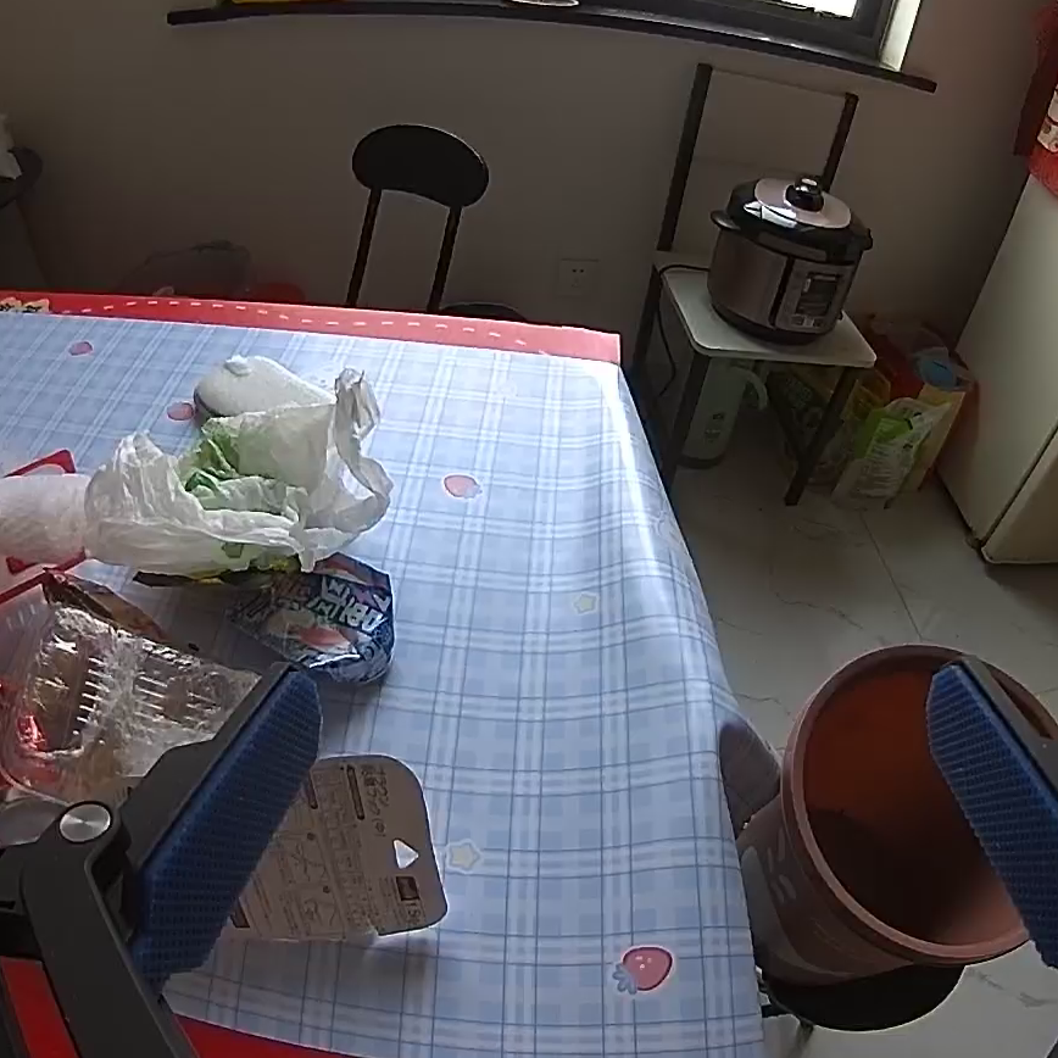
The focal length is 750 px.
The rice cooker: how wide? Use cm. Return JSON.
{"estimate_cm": 27.0}
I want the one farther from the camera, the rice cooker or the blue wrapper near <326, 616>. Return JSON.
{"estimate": "rice cooker"}
